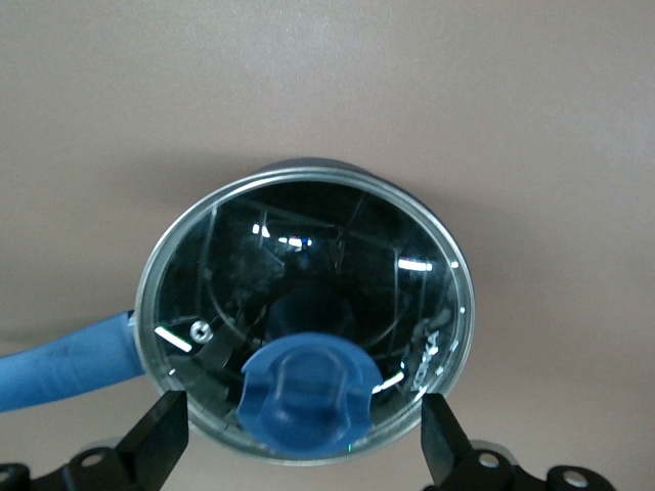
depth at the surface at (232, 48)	24 centimeters
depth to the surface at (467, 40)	24 centimeters
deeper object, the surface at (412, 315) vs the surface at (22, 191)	The surface at (22, 191)
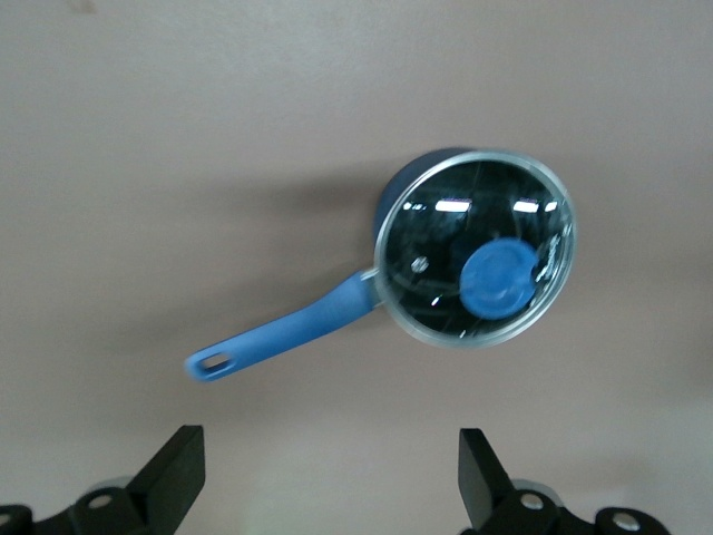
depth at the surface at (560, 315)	49 centimeters
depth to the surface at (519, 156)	34 centimeters
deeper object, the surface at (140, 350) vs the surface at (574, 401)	The surface at (574, 401)
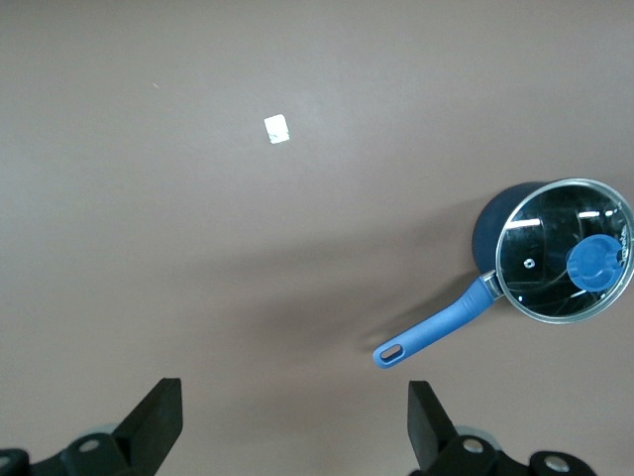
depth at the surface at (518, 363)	56 centimeters
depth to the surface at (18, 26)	46 centimeters
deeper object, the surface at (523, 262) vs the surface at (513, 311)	The surface at (513, 311)
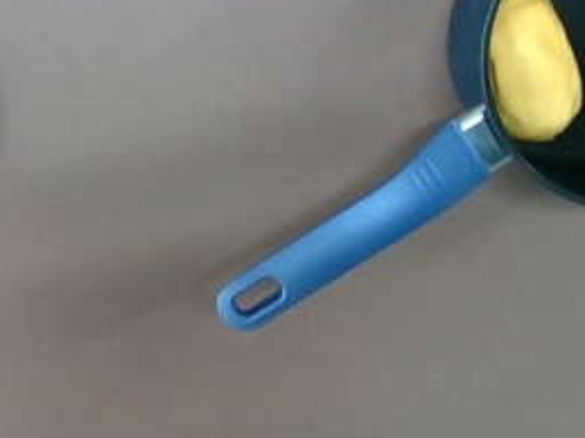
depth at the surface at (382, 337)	59 centimeters
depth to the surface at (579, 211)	58 centimeters
